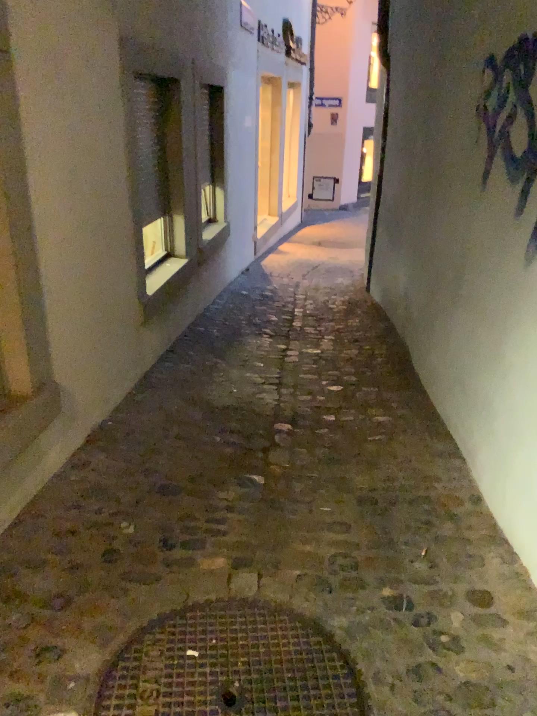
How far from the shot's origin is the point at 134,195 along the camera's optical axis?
3211 mm

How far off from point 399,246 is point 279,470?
2.57 m

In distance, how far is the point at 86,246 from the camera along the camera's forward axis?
257 centimetres

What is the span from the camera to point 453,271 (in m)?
3.04

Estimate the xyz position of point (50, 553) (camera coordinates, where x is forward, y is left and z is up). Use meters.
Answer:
(1.97, 0.72, -0.68)

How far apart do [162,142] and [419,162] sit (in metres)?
1.73

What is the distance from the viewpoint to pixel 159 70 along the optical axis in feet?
11.1

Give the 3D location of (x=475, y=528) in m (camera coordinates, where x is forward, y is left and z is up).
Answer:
(2.17, -0.76, -0.65)

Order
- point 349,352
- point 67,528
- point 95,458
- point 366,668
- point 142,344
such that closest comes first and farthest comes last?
point 366,668 → point 67,528 → point 95,458 → point 142,344 → point 349,352

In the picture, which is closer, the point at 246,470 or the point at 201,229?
the point at 246,470

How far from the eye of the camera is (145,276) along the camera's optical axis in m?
3.51

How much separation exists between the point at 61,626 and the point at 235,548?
0.62 m

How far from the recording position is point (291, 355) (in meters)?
3.97

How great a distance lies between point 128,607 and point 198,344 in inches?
96.6

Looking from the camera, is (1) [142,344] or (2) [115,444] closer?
(2) [115,444]

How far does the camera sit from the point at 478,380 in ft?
8.25

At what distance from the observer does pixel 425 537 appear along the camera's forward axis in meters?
2.14

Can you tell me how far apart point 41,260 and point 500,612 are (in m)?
1.95

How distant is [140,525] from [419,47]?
3.62m

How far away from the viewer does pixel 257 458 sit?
104 inches

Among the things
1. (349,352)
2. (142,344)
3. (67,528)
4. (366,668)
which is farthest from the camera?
(349,352)

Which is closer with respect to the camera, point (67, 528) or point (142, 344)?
point (67, 528)

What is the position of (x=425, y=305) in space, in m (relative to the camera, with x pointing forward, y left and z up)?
(3.58, -0.96, 0.27)
